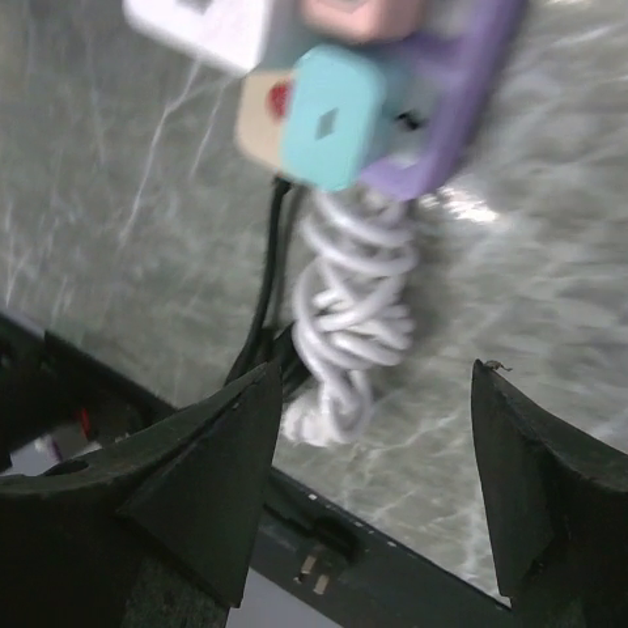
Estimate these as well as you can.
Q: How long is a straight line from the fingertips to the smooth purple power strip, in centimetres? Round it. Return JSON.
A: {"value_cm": 12}
